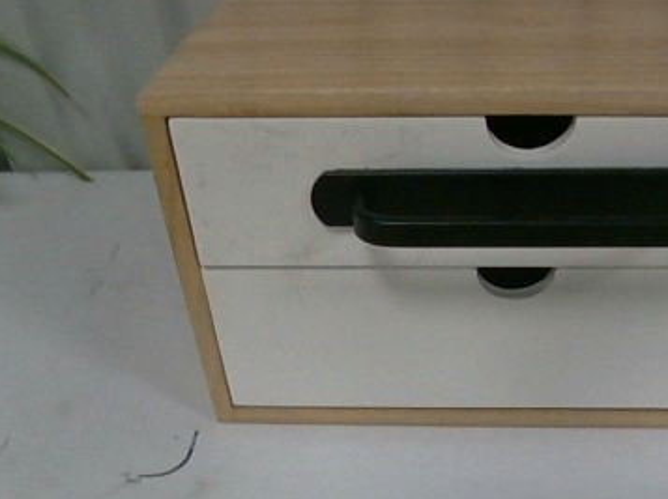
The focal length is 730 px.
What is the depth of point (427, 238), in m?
0.332
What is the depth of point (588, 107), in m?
0.317
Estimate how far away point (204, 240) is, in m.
0.358
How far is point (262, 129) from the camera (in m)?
0.325
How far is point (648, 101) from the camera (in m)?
0.319
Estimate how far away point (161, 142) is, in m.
0.332
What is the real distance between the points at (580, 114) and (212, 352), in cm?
23.4
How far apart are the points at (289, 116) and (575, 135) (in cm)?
12.5
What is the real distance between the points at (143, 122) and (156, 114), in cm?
0.7
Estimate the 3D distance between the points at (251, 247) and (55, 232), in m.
0.408
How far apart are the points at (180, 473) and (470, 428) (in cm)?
16.8
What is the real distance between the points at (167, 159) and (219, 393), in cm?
15.3
